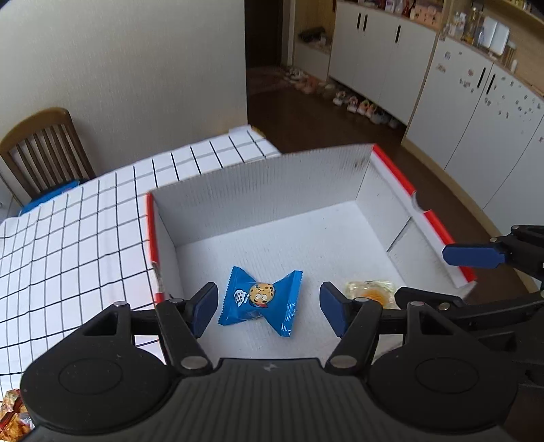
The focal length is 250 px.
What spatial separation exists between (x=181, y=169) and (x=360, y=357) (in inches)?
16.46

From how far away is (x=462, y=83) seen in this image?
102.9 cm

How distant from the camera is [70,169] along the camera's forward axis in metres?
0.833

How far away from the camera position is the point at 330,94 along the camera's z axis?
2095 mm

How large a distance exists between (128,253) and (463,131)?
1.802m

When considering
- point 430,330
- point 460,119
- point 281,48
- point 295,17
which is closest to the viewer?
point 430,330

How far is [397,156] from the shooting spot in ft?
5.432

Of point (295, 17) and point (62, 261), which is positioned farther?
point (295, 17)

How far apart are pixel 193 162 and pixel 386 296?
1.211ft

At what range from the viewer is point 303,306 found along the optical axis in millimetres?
284

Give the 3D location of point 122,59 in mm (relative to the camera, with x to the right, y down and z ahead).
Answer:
(-571, -652, 706)

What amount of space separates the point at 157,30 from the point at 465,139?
176.8 centimetres

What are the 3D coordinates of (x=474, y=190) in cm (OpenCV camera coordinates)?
(136.5, -24.3, 128.1)

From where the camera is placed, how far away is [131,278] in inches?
11.68

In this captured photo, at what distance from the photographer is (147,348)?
245 mm

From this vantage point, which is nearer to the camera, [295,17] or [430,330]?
[430,330]

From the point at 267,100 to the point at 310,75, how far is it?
661 mm

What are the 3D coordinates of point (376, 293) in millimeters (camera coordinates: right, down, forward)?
(118, 73, 256)

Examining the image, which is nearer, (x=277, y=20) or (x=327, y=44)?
(x=327, y=44)

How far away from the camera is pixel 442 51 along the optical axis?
1.032m

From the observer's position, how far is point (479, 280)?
1.068 m

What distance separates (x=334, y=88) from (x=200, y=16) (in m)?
1.690

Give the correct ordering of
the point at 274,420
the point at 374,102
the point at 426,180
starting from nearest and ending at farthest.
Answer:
the point at 274,420, the point at 426,180, the point at 374,102
